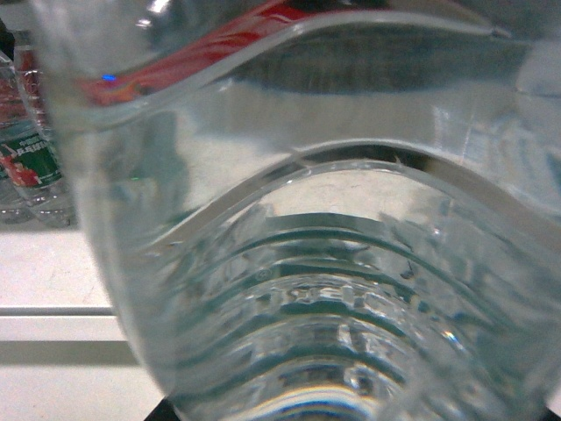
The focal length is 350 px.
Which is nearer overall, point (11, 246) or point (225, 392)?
point (225, 392)

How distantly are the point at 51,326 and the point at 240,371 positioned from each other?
312 millimetres

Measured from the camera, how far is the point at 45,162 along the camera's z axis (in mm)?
357

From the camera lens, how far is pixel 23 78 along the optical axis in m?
0.30

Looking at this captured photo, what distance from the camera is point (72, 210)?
0.40 meters

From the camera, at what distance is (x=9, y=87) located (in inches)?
12.23

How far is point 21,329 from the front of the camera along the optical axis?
324 millimetres

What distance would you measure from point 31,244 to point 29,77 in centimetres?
19.0

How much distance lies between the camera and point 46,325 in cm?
32.1

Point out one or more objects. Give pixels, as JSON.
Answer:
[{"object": "clear ribbed bottle", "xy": [298, 262]}]

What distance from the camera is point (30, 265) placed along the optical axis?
0.36 metres

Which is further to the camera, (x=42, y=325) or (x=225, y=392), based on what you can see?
(x=42, y=325)

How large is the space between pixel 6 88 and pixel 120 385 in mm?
425

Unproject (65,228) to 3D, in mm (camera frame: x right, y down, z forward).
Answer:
(-260, 12, 406)

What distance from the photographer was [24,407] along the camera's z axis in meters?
0.51

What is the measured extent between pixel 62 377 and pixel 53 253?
0.28m

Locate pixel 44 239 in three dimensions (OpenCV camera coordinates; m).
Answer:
(-0.276, 0.024, 0.394)
